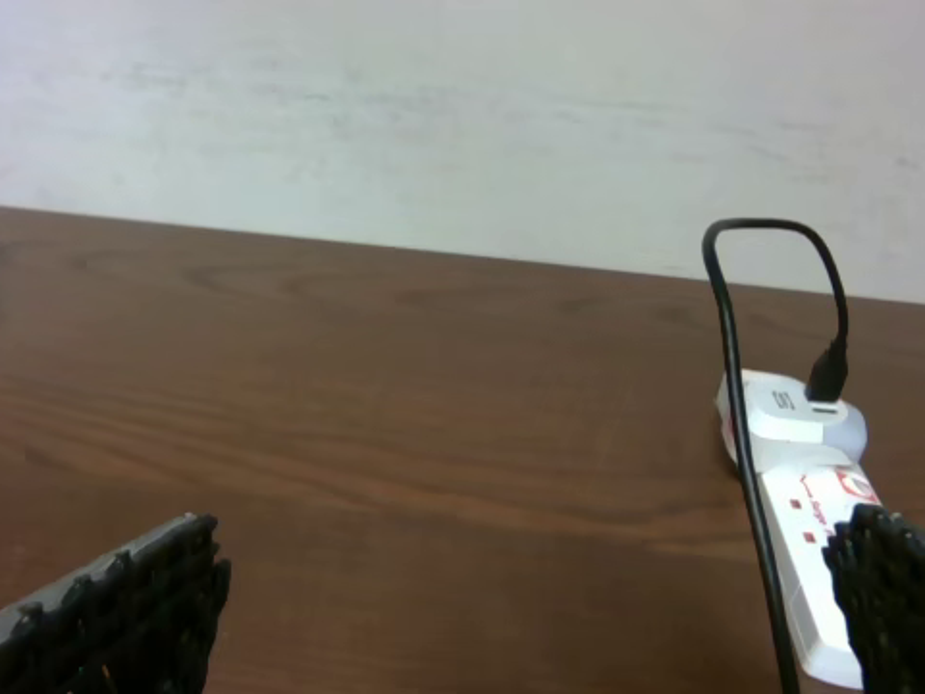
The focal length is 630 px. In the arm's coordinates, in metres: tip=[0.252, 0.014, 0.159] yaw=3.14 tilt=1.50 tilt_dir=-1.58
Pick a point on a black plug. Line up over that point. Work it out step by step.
Black plug: at (829, 376)
Where the gripper would land: below the image
Gap right in the image ≈ 0.172 m
Gap up in the image ≈ 0.217 m
Image right, in the arm's axes = (cos(yaw), sin(yaw)) = (cos(3.14), sin(3.14)) = (-1.000, 0.002)
Image up, in the arm's axes = (-sin(yaw), cos(yaw)) = (-0.002, -1.000)
Move = gap right * image right + gap up * image up = 0.172 * (-1.000, 0.002) + 0.217 * (-0.002, -1.000) = (-0.172, -0.217) m
Target = tip + move = (0.252, 0.014) + (-0.172, -0.217) = (0.080, -0.203) m
Distance to move = sqrt((-0.172)^2 + (-0.217)^2) = 0.277 m
Lined up before moving (within 0.02 m)? 0.277 >= 0.02, so no
